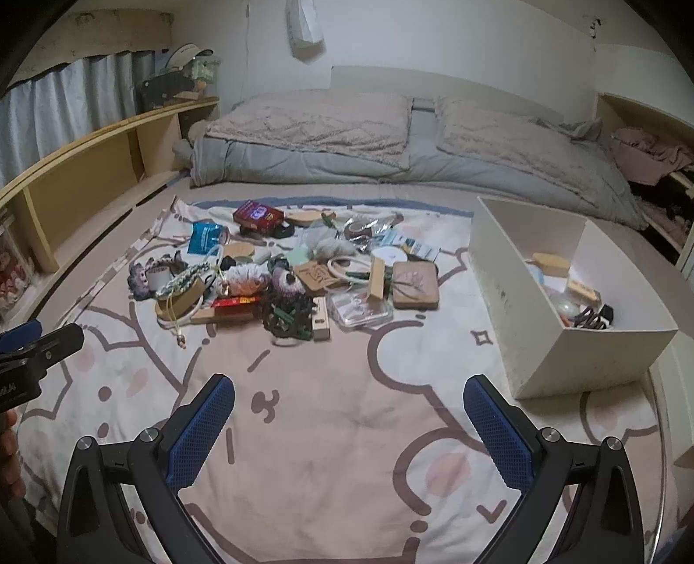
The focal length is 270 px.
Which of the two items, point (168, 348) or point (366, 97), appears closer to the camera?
point (168, 348)

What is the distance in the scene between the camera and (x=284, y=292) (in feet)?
1.03

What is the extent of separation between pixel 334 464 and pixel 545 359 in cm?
20.3

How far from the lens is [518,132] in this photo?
663mm

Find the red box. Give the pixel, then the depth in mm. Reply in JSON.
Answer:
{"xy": [257, 215], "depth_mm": 465}

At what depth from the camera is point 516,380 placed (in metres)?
0.23

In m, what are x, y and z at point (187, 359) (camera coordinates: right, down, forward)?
(-0.185, 0.086, 0.265)

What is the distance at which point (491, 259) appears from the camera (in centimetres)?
32.1

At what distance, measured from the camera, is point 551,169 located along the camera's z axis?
0.61 meters

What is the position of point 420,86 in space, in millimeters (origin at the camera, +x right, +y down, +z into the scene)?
(295, -808, 868)

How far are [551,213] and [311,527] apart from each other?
0.51 meters

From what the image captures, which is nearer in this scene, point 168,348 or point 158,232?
point 168,348

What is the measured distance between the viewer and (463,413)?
0.21 meters

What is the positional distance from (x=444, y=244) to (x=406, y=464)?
0.35 meters

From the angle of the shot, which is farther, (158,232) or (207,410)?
(158,232)

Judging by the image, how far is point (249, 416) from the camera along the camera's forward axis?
211mm

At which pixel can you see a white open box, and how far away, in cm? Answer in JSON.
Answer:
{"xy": [563, 300], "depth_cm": 27.6}

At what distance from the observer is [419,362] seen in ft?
0.87

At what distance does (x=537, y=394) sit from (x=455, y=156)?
27.81 inches
